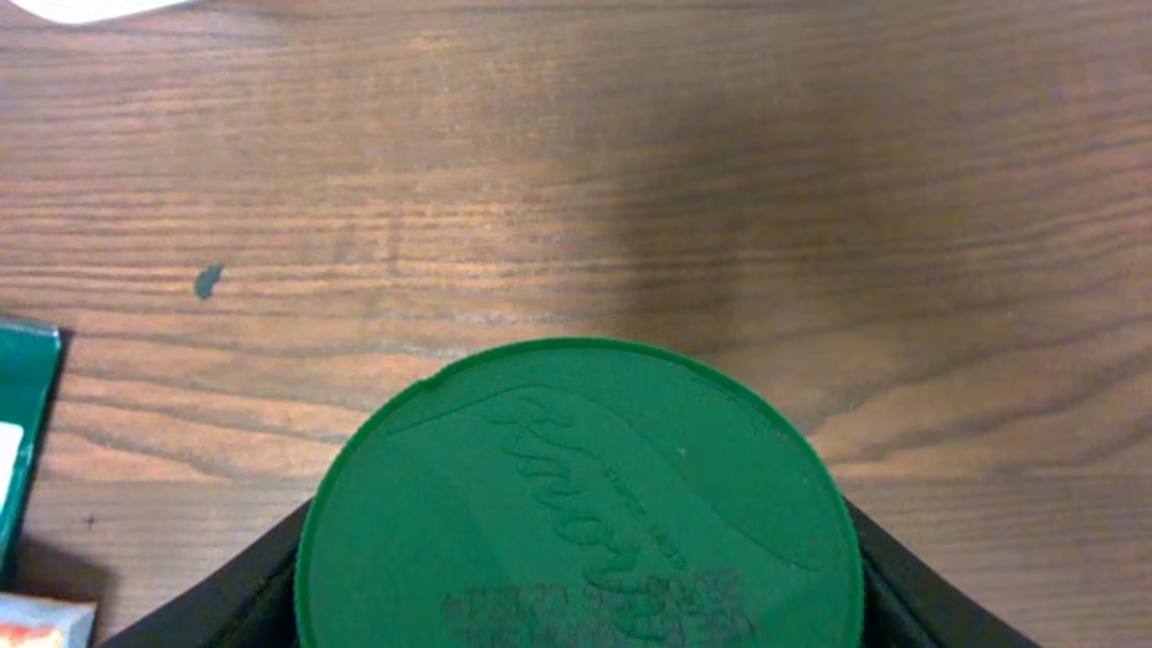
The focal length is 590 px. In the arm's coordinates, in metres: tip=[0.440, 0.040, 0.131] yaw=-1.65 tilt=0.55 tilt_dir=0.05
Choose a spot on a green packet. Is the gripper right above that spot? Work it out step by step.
Green packet: pixel (29, 341)
Going straight down, the gripper lands at: (569, 536)
Error right in the image ≈ -0.242 m
Error up in the image ≈ 0.042 m
Image right, in the arm's axes = (cos(yaw), sin(yaw)) = (cos(-1.65), sin(-1.65)) = (-0.079, -0.997)
Image up, in the arm's axes = (-sin(yaw), cos(yaw)) = (0.997, -0.079)
Move = error right × image right + error up × image up = -0.242 × (-0.079, -0.997) + 0.042 × (0.997, -0.079) = (0.061, 0.238) m
Goal = tip + move = (0.440, 0.040) + (0.061, 0.238) = (0.501, 0.278) m
Length of the move = √(0.061² + 0.238²) = 0.246 m
Lined up (within 0.02 m)? 0.246 ≥ 0.02, so no
